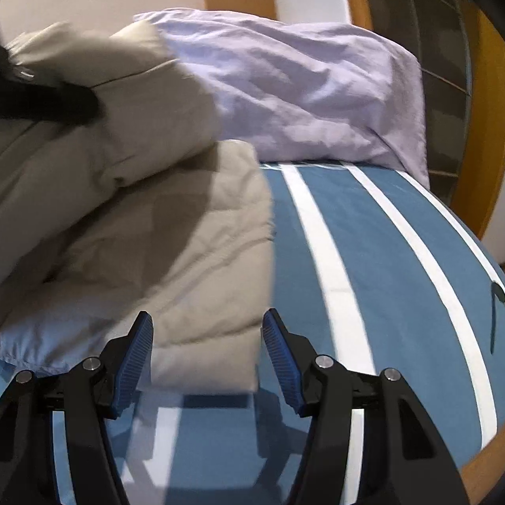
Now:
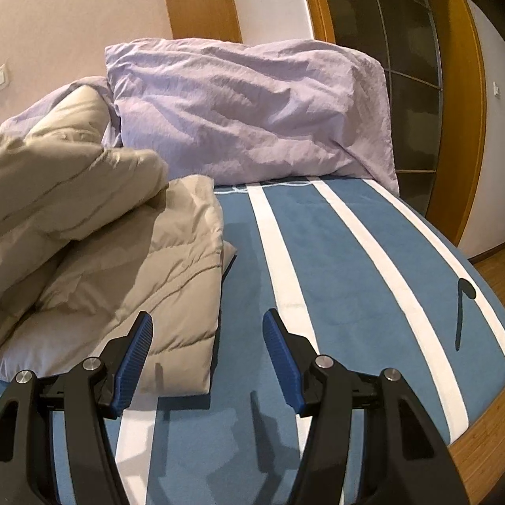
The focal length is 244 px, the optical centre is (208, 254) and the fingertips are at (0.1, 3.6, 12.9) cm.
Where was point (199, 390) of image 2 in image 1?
[244, 387]
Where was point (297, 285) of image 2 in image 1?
[342, 269]
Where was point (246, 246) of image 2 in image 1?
[285, 224]
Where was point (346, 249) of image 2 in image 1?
[388, 237]
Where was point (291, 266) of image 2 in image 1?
[335, 250]
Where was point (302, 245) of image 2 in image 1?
[345, 229]
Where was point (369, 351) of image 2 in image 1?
[416, 348]
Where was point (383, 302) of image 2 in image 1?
[428, 297]
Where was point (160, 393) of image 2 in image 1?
[195, 389]
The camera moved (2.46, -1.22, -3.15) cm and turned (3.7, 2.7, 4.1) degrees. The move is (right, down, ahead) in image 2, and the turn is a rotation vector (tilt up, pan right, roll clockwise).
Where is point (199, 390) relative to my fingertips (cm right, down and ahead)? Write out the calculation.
Same point in image 1: (244, 387)
Lens distortion: too large to triangulate
Estimated depth ~ 13.4 cm
Right of the camera ~ -0.5 cm
Down from the camera ~ 8.4 cm
From the fingertips = (right, down, depth) - fingertips = (-0.5, 8.4, 13.4) - (0.1, 3.6, 12.9) = (-0.6, 4.8, 0.5) cm
Between the fingers? no
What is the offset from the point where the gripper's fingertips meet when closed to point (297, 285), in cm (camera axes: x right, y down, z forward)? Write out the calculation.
Same point in image 1: (342, 269)
Lens distortion: too large to triangulate
Estimated depth ~ 23.9 cm
Right of the camera ~ 9.2 cm
Down from the camera ~ 3.2 cm
From the fingertips = (right, down, depth) - fingertips = (9.2, 3.2, 23.9) - (0.1, 3.6, 12.9) = (9.1, -0.4, 11.0) cm
Between the fingers? no
